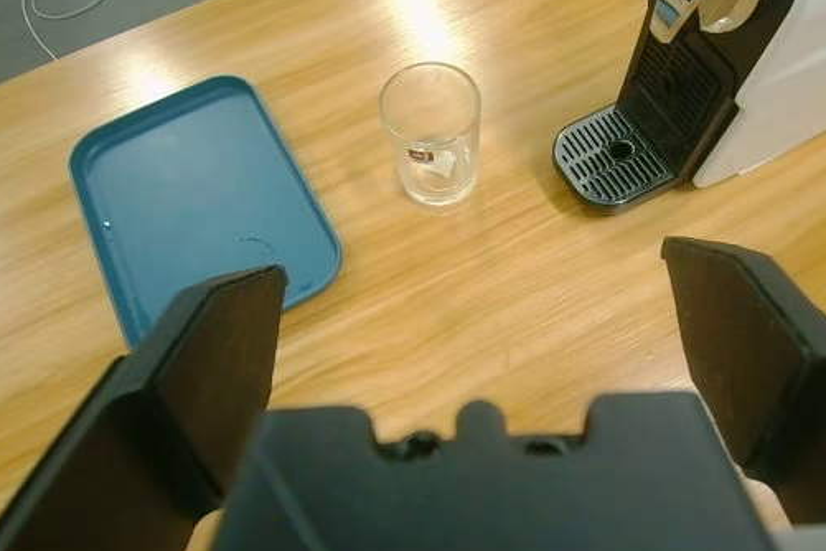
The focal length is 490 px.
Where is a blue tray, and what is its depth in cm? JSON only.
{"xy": [195, 192], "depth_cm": 41.3}
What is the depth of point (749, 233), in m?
0.39
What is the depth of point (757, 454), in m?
0.09
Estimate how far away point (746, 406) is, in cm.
8.7
